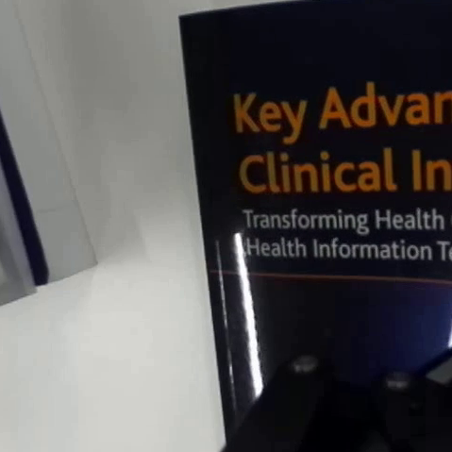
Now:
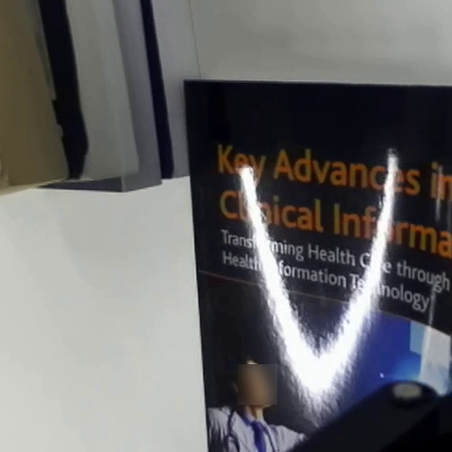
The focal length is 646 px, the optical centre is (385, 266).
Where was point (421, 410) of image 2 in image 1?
on the gripper
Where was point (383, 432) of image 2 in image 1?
on the gripper
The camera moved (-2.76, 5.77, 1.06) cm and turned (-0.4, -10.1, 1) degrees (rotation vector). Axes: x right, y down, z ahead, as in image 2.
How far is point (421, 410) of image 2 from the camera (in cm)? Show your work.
In image 1: it moves with the camera, so can't triangulate
Estimated depth ≈ 11.5 cm
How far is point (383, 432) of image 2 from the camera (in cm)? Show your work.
In image 1: it moves with the camera, so can't triangulate
Estimated depth ≈ 10.8 cm
